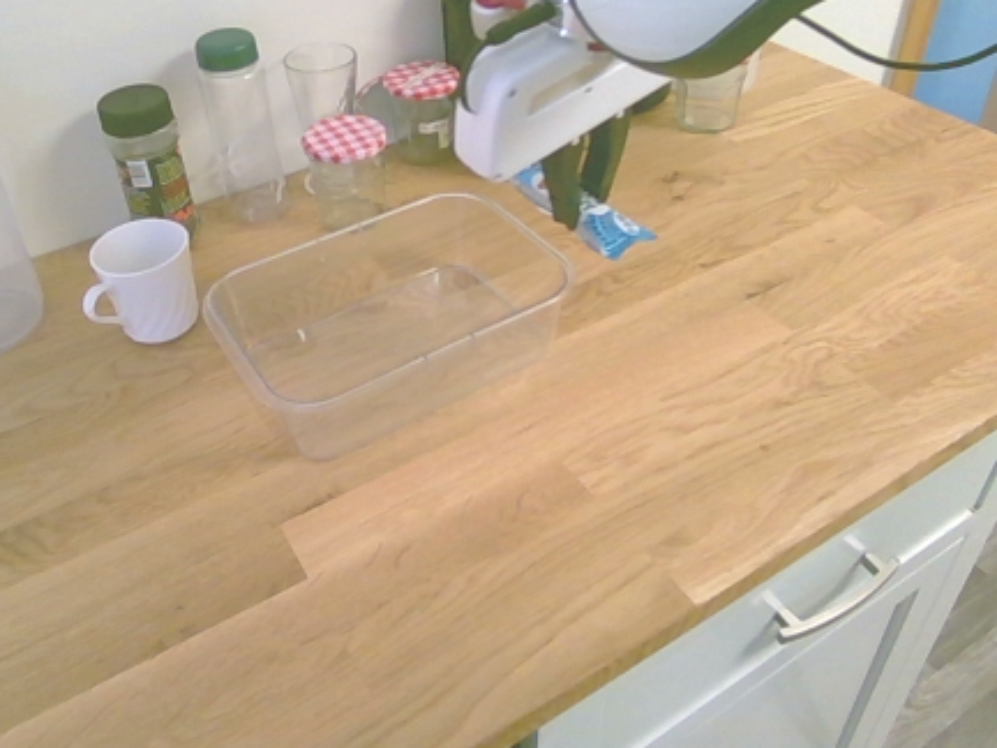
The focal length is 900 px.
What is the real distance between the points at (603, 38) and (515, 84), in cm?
11.7
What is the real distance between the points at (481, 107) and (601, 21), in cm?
14.5
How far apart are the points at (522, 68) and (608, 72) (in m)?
0.08
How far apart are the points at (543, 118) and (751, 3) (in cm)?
20.2
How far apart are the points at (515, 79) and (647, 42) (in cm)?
13.5
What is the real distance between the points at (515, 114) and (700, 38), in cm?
16.7
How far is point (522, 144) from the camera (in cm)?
53.4
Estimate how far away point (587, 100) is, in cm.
55.0
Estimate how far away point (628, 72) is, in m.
0.56
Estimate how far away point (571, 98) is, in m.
0.54
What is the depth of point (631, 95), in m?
0.58
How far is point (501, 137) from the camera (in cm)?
51.8
